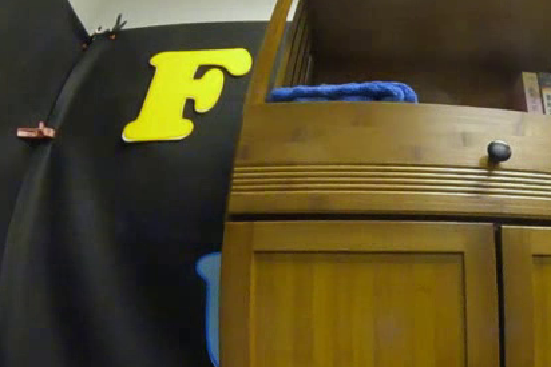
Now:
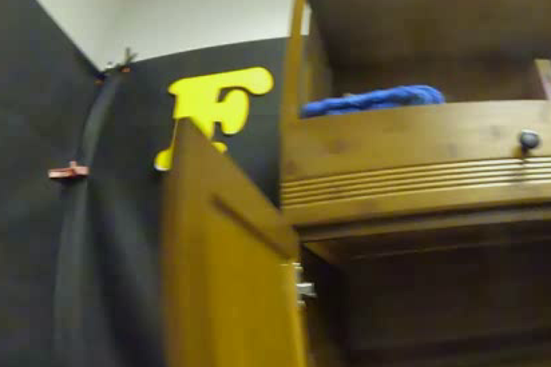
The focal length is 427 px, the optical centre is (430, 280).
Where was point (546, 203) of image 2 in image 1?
[504, 219]
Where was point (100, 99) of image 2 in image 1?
[82, 63]
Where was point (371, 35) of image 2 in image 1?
[359, 28]
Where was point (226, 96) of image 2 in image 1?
[204, 74]
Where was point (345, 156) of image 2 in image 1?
[304, 146]
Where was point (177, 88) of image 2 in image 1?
[158, 61]
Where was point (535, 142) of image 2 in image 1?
[505, 154]
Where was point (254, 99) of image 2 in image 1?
[231, 80]
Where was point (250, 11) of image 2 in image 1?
out of view
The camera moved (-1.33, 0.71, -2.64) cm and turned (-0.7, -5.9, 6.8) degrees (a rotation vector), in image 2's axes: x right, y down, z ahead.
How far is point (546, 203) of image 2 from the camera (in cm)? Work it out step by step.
Same point in image 1: (504, 219)
Lens distortion: too large to triangulate
Depth ≈ 46.9 cm
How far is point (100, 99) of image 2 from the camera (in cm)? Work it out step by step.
Same point in image 1: (82, 63)
Lens distortion: too large to triangulate
Depth ≈ 82.9 cm
